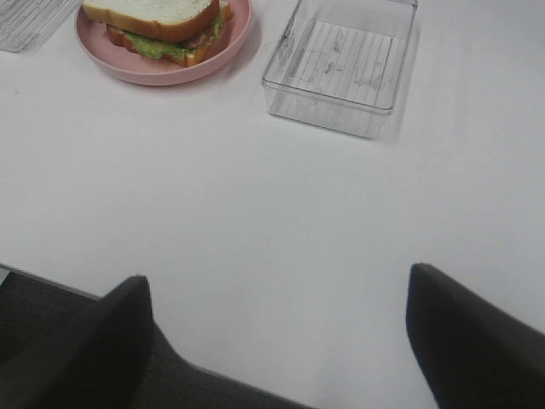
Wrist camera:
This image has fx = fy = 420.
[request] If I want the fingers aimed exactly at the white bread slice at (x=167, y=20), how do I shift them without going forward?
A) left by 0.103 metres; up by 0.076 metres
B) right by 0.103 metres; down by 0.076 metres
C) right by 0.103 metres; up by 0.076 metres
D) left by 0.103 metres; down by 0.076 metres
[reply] A)
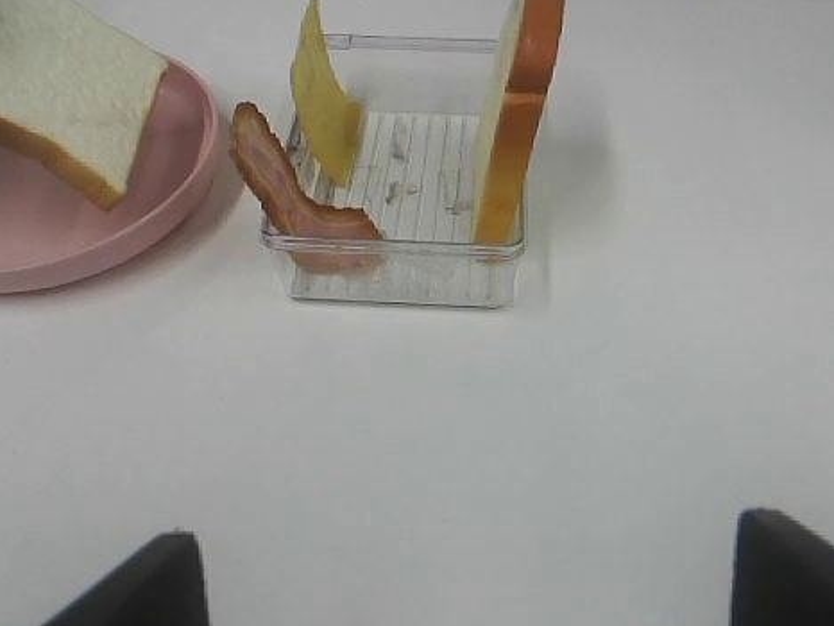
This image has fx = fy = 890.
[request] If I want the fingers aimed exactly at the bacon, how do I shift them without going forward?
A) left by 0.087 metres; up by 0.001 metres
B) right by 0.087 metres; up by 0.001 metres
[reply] A)
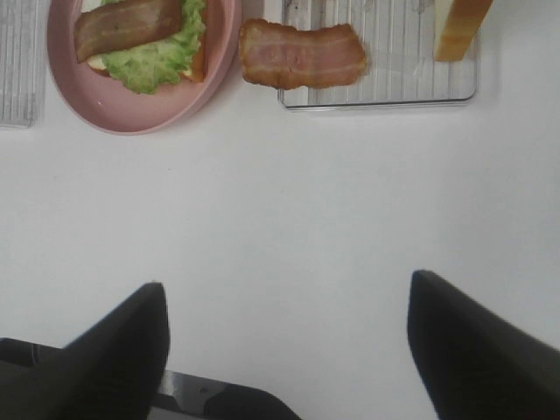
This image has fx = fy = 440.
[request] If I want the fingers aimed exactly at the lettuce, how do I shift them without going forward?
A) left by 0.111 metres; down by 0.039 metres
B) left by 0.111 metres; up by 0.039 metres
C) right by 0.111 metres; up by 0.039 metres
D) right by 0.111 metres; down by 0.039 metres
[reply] B)
